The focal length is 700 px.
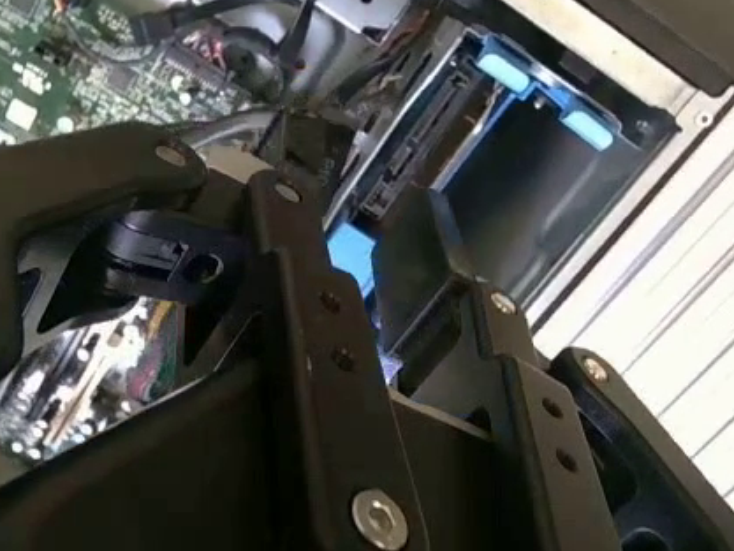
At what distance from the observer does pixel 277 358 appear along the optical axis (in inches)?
3.23

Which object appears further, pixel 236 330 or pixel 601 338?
pixel 601 338

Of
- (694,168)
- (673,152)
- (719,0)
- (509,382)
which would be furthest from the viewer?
(694,168)

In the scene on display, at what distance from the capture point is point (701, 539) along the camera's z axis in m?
0.095

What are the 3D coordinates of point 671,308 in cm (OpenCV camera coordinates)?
(17.6, 1.9, 41.3)

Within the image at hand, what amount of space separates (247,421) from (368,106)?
17.5 centimetres

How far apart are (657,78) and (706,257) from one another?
237mm

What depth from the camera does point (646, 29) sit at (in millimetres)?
188

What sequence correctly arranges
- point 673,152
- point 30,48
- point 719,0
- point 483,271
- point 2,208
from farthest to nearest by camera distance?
1. point 30,48
2. point 483,271
3. point 673,152
4. point 719,0
5. point 2,208

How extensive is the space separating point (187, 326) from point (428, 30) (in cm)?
18.2

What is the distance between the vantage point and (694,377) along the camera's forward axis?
43.3 centimetres

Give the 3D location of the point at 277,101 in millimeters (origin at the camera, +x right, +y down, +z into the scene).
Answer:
(-46, -89, 349)

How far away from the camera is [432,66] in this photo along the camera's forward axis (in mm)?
217

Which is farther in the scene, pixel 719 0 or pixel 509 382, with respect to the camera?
pixel 719 0

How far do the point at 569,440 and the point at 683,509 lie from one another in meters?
0.021

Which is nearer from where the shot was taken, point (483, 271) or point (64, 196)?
point (64, 196)

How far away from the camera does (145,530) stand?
0.062m

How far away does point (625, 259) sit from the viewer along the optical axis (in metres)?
0.401

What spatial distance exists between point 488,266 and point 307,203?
0.173 meters

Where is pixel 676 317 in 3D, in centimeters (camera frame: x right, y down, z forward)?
(18.0, 2.4, 41.5)

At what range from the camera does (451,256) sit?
132 millimetres

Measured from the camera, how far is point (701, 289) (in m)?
0.407
